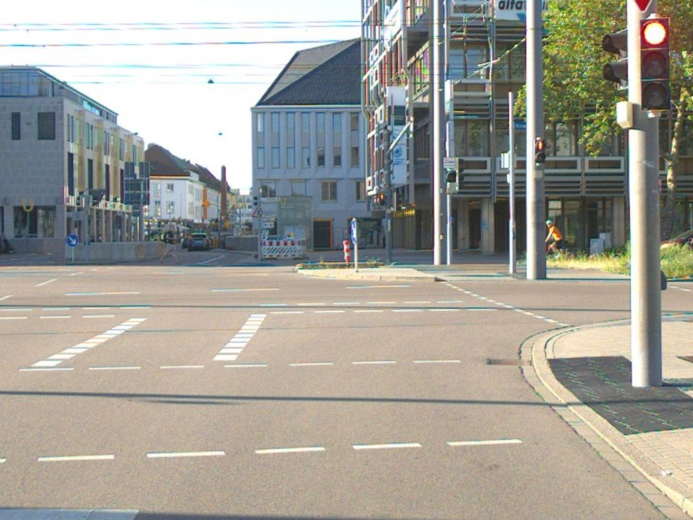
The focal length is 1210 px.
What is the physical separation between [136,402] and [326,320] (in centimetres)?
882

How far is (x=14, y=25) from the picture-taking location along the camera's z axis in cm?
3347

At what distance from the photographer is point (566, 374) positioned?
12201 millimetres

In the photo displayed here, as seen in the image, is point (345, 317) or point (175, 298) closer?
point (345, 317)

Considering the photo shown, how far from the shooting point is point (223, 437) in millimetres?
8683

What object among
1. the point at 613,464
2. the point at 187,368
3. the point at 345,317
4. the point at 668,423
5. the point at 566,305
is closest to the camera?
the point at 613,464

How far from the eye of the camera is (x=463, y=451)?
27.2ft

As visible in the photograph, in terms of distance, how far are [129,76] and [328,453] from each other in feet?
98.0

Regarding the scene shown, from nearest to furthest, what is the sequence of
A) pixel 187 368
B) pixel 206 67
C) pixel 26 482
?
pixel 26 482 < pixel 187 368 < pixel 206 67

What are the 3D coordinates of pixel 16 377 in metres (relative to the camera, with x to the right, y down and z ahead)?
(-3.22, 1.09, 12.01)

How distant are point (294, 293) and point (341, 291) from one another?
112 cm

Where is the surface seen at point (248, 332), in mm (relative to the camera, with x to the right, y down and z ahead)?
(-1379, 967, 17146)

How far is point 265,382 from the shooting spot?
38.2 ft

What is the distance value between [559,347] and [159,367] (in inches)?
194

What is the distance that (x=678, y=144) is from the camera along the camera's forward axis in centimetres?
6193

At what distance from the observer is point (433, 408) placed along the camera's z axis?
394 inches

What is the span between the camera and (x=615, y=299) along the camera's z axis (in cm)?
2350

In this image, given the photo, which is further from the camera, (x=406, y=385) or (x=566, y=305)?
(x=566, y=305)

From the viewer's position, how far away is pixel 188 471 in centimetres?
760

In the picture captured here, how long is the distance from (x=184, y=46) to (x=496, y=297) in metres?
16.7

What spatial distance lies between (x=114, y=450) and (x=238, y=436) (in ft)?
3.10

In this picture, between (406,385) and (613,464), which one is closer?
(613,464)

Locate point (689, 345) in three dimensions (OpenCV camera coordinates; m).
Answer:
(4.15, 0.98, 14.56)
